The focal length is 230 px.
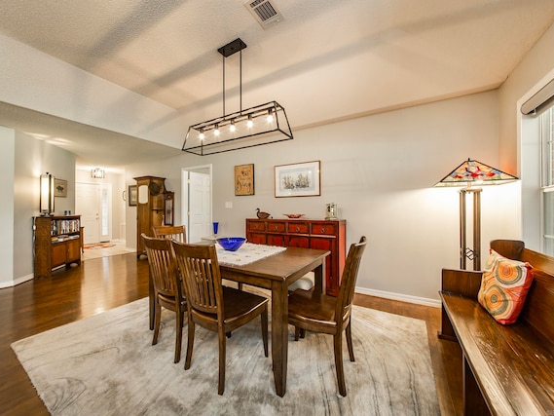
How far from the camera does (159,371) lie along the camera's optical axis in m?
1.60

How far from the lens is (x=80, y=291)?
3071 mm

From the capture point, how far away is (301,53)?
248 centimetres

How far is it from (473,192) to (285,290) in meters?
2.07

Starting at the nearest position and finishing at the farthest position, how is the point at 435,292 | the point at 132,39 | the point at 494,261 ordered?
the point at 494,261 < the point at 132,39 < the point at 435,292

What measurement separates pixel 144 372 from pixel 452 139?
12.3 feet

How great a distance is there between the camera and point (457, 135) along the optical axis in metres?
2.76

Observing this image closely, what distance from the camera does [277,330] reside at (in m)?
1.44

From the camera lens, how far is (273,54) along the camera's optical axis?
249 cm

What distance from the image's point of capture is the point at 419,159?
2.91 m

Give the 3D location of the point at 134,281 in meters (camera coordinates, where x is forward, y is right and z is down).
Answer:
(3.56, -2.31, 1.18)

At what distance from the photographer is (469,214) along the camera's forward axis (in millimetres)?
2689

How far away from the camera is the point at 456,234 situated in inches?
109

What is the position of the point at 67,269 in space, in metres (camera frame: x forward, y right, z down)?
(4.20, -4.06, 1.19)

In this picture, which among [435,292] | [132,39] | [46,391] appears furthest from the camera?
[435,292]

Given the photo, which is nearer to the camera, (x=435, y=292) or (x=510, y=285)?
(x=510, y=285)

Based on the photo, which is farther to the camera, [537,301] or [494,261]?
[494,261]

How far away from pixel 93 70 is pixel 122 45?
31.6 inches

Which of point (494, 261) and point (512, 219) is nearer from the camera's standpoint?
point (494, 261)

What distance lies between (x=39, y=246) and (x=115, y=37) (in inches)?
148

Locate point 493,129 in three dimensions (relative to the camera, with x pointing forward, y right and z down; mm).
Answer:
(2616, 2324, -852)

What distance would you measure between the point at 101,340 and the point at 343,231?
2897 mm

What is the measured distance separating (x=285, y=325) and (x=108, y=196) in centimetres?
839
